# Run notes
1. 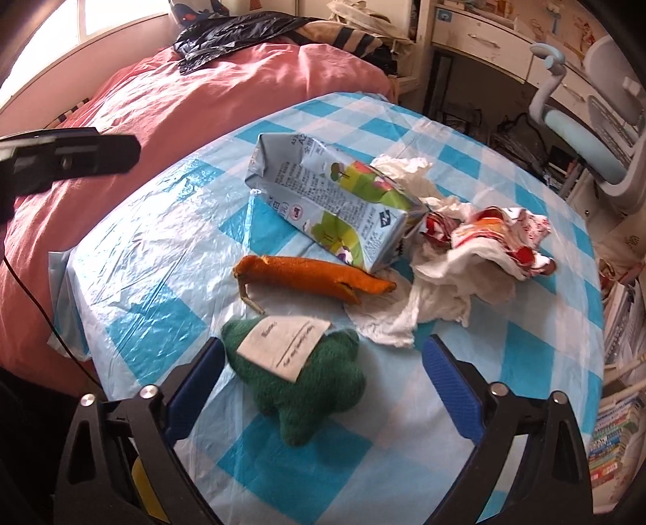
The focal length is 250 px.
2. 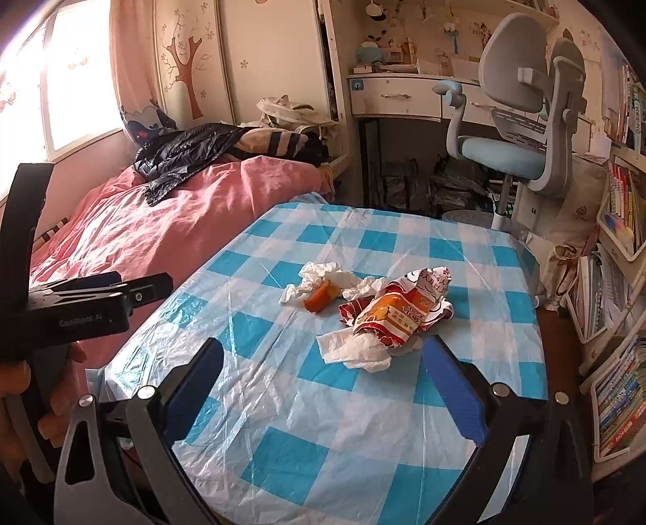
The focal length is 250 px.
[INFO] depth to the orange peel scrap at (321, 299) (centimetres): 28.0
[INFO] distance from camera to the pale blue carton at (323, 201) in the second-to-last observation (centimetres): 15.2
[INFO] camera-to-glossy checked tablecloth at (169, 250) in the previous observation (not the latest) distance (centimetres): 15.7
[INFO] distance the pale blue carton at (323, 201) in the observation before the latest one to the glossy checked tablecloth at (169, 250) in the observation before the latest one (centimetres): 11.6
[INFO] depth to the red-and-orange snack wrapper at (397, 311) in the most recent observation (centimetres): 22.9
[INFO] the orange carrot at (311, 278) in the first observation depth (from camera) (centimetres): 13.1
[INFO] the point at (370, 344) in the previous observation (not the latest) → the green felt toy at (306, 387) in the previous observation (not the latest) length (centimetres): 5.0
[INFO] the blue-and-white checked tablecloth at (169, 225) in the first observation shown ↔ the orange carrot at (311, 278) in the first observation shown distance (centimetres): 13.0
